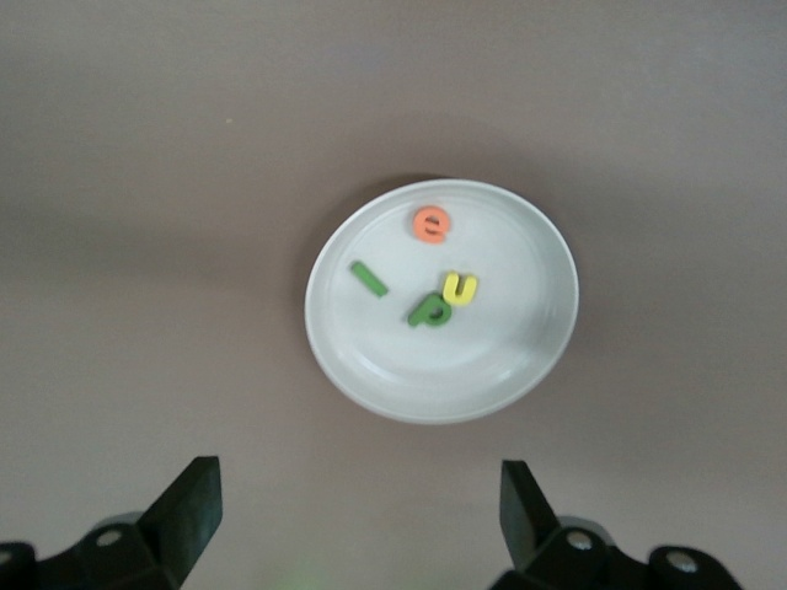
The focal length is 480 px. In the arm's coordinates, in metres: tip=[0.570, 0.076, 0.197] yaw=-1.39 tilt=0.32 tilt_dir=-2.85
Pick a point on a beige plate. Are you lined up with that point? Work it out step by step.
Beige plate: pixel (517, 369)
Where the gripper would land: (367, 262)
Offset right in the image ≈ 0.117 m
Offset up in the image ≈ -0.092 m
Image right, in the arm's axes = (cos(yaw), sin(yaw)) = (cos(-1.39), sin(-1.39)) = (0.180, -0.984)
Image up, in the arm's axes = (-sin(yaw), cos(yaw)) = (0.984, 0.180)
Move = offset right × image right + offset up × image up = 0.117 × (0.180, -0.984) + (-0.092) × (0.984, 0.180) = (-0.069, -0.132) m
Target = tip + move = (0.570, 0.076) + (-0.069, -0.132) = (0.501, -0.056) m
Distance to move = √((-0.069)² + (-0.132)²) = 0.149 m
Lined up (within 0.02 m)? 0.149 ≥ 0.02, so no
